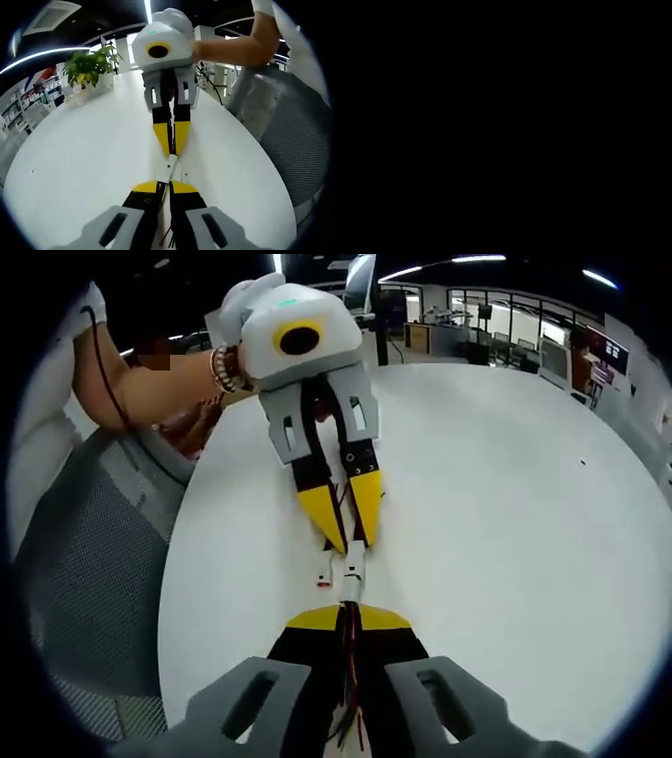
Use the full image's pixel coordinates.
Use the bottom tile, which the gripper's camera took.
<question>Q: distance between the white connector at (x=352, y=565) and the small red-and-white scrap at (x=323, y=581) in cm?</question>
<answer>2.7</answer>
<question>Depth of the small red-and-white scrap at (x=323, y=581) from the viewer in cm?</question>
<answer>15.2</answer>
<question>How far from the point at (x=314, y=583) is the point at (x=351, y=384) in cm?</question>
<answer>14.5</answer>
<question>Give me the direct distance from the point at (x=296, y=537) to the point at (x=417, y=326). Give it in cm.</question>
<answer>518.6</answer>
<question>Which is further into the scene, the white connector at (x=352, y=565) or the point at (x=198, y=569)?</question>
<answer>point at (x=198, y=569)</answer>
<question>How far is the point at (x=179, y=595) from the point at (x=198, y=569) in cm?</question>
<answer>3.5</answer>
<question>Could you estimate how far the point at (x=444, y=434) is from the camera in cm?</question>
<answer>25.6</answer>
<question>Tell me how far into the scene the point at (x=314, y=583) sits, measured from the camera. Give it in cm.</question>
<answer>15.4</answer>
